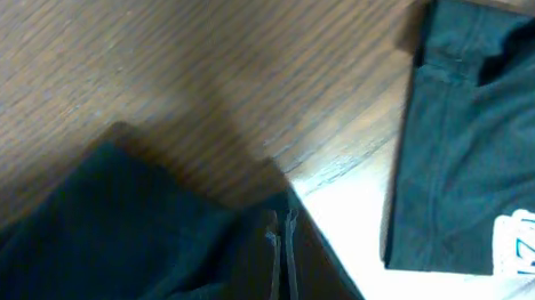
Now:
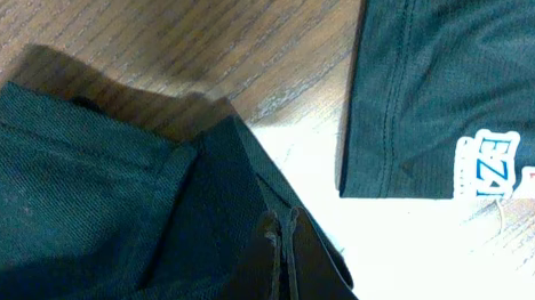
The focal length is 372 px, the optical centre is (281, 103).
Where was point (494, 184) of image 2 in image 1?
[534, 263]
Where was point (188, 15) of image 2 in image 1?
[253, 97]
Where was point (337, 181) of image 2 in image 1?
[382, 253]
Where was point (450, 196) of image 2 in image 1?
[490, 273]
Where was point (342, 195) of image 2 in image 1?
[387, 267]
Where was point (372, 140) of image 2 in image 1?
[415, 216]
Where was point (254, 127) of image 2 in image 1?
[306, 199]
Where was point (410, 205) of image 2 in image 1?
[451, 280]
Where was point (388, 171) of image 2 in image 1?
[431, 246]
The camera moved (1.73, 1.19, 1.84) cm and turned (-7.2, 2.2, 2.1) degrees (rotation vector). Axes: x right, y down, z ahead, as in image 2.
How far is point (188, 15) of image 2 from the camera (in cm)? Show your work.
In image 1: (253, 97)
Lens distortion: small
Corrected for the turn = (253, 97) rotated by (7.2, -2.2, -2.1) degrees = (237, 51)
Shift in x = 237 − 188 = 49 px
Pixels from centre = 237 − 281 = -44 px
Depth = (focal length × move right − pixels from centre × move ahead) / shift = (372 × 1.73 − (-44) × 1.84) / 49 = (643.56 − (-80.96)) / 49 = 724.52 / 49 = 14.8 cm
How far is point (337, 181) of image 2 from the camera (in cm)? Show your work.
In image 1: (382, 253)
Lens distortion: small
Corrected for the turn = (382, 253) rotated by (7.2, -2.2, -2.1) degrees = (367, 197)
Shift in x = 367 − 337 = 30 px
Pixels from centre = 367 − 281 = 86 px
Depth = (focal length × move right − pixels from centre × move ahead) / shift = (372 × 1.73 − 86 × 1.84) / 30 = (643.56 − 158.24) / 30 = 485.32 / 30 = 16.2 cm
